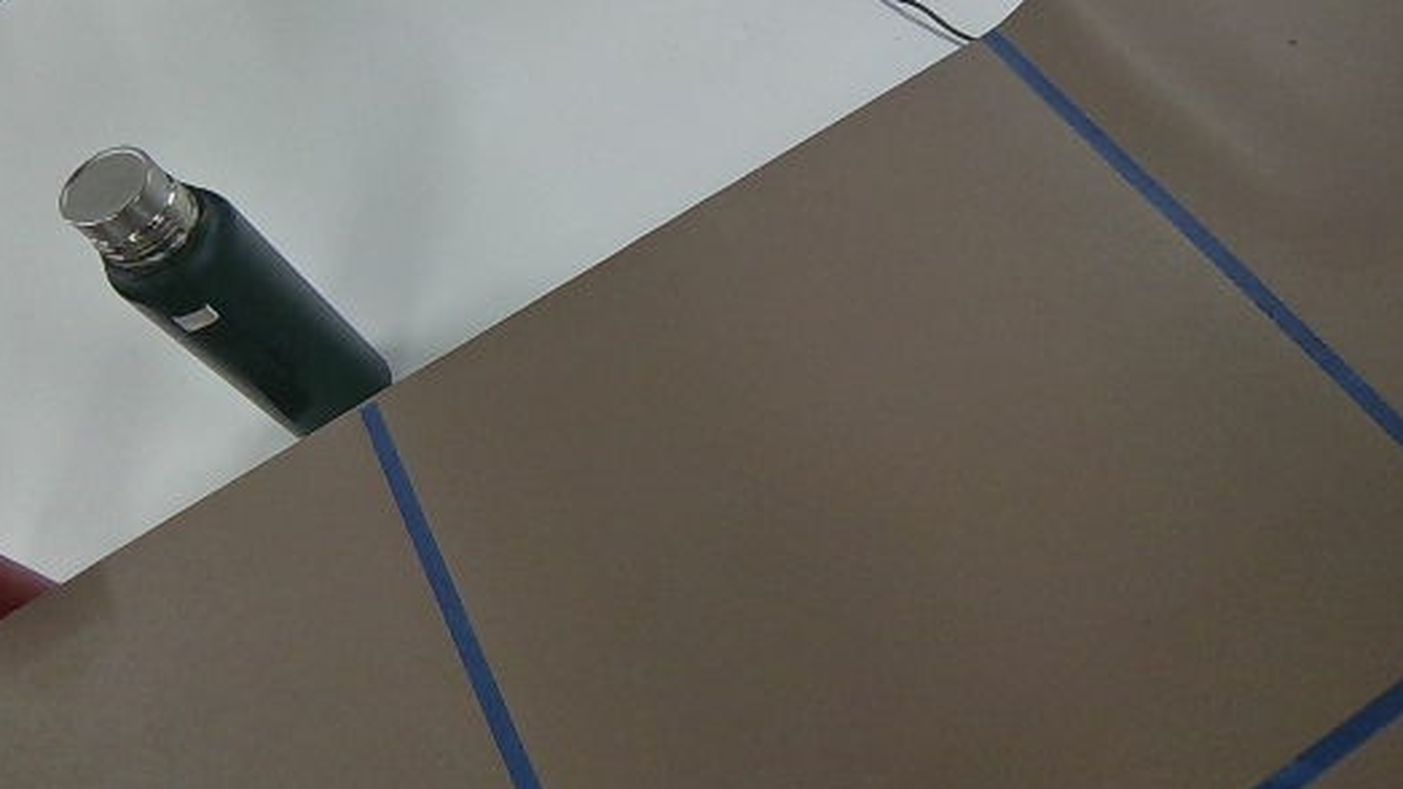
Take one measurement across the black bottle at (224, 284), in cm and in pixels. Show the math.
True size ≈ 6.7 cm
Edges: (173, 336), (268, 241)
Size in the image = √((268 − 173)² + (336 − 241)²) = 134 px
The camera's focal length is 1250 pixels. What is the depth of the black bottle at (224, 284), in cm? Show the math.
Depth = focal length × true size / size in the image = 1250 × 6.7 / 134 = 62.5 cm
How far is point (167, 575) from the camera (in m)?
0.625
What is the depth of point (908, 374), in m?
0.609
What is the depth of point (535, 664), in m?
0.566
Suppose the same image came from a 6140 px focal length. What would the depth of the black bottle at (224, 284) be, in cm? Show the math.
Depth = focal length × true size / size in the image = 6140 × 6.7 / 134 = 307.0 cm
